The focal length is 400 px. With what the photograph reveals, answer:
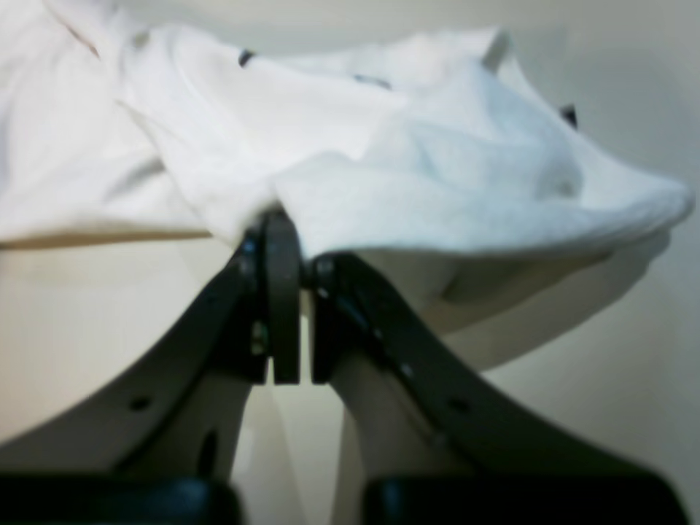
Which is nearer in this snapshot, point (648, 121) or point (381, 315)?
point (381, 315)

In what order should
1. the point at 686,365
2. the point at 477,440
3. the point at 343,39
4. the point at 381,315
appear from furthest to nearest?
1. the point at 343,39
2. the point at 686,365
3. the point at 381,315
4. the point at 477,440

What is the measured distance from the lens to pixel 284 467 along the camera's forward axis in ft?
0.68

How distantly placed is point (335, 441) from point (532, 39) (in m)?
0.23

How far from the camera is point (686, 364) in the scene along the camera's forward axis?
178mm

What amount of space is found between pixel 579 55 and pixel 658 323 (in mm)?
137

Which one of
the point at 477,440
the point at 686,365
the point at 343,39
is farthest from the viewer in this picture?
the point at 343,39

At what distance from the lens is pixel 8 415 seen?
0.26 metres

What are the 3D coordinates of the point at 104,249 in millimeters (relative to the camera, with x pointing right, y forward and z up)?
(-166, 259, 9)

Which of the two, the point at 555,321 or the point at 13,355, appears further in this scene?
the point at 13,355

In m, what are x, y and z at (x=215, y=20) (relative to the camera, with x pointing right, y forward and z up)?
(-0.098, 0.283, 0.176)

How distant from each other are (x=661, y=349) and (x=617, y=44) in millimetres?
150

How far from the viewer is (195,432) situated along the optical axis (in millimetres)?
63

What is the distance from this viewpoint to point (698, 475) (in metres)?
0.17

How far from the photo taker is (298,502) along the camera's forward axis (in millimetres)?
202

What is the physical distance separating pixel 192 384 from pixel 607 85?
0.24m

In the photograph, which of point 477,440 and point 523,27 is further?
point 523,27

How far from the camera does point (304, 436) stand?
0.21m

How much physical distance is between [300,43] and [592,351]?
0.24 m

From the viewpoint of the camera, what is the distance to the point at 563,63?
0.702 feet

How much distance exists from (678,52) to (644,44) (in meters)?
0.01

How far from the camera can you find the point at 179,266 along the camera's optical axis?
0.24 metres

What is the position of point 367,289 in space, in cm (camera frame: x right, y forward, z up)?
(0.4, 8.9, -0.6)
